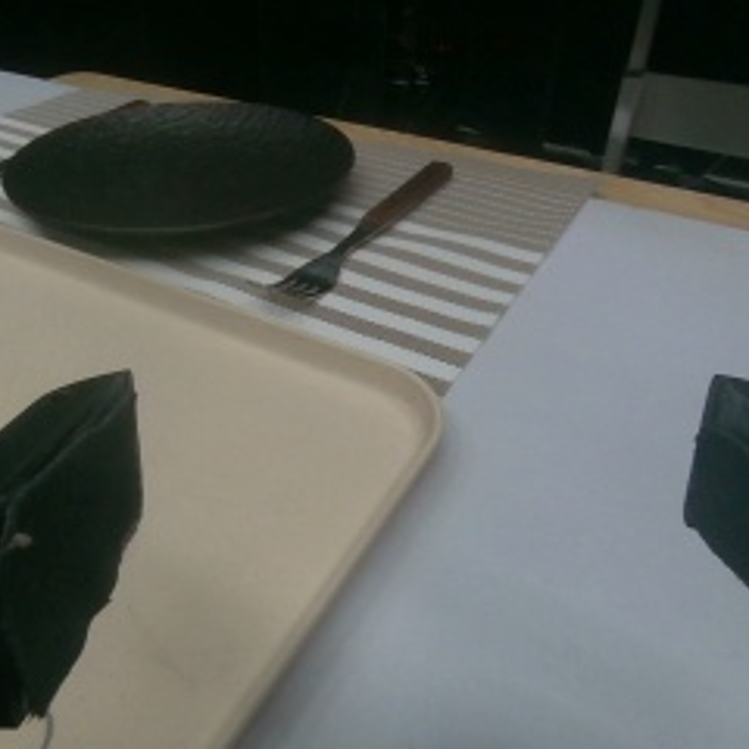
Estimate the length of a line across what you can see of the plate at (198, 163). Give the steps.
Actual size ≈ 20.1 cm
Edge pixels: (7, 168), (347, 168)
Size in pixels = 347 − 7 = 340 px
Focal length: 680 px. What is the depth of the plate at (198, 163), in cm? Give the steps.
Depth = focal length × actual size / size in pixels = 680 × 20.1 / 340 = 40.2 cm
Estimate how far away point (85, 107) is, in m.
0.559
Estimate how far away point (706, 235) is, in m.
0.385
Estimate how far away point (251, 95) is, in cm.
164.8
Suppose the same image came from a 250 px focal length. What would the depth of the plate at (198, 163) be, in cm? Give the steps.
Depth = focal length × actual size / size in pixels = 250 × 20.1 / 340 = 14.8 cm
